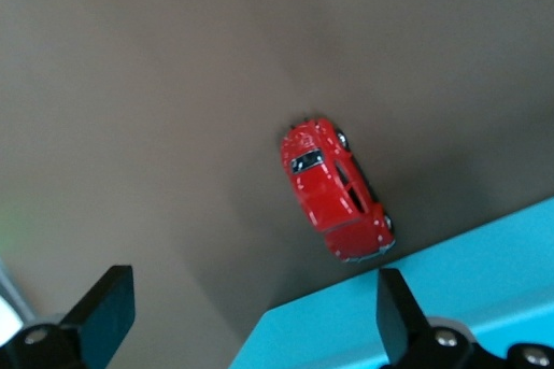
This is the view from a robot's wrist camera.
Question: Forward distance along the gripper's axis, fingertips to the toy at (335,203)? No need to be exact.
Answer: approximately 9 cm

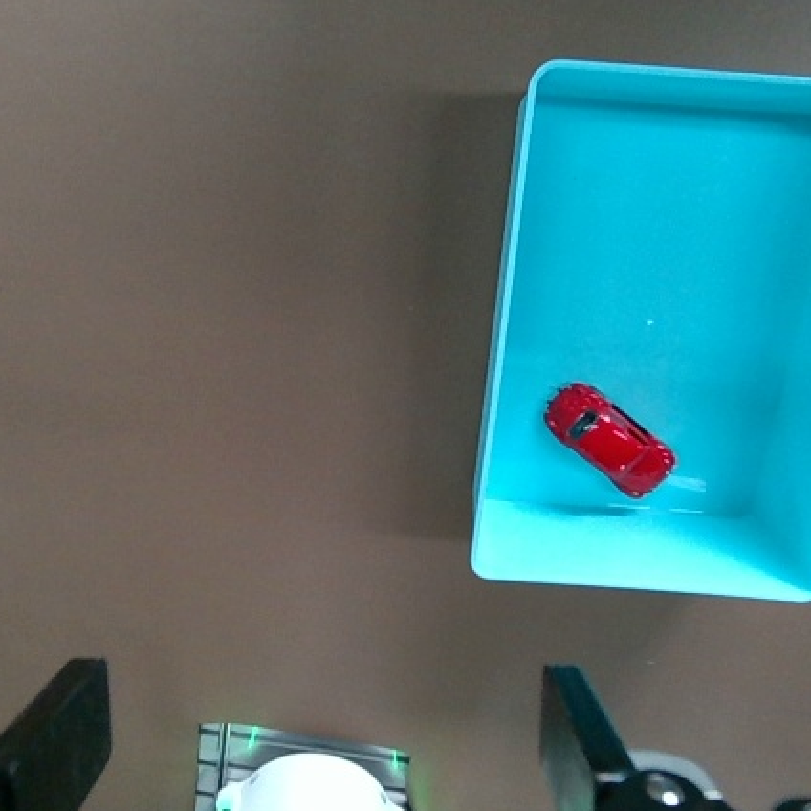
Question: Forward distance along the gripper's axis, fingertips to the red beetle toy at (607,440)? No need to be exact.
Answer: approximately 36 cm

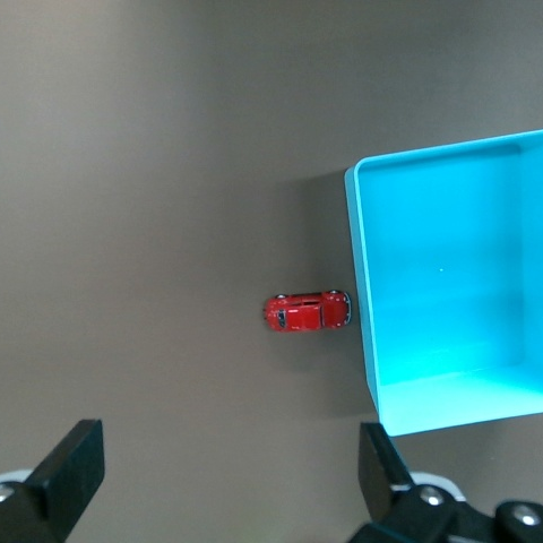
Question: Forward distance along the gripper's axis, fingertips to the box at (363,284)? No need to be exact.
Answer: approximately 34 cm

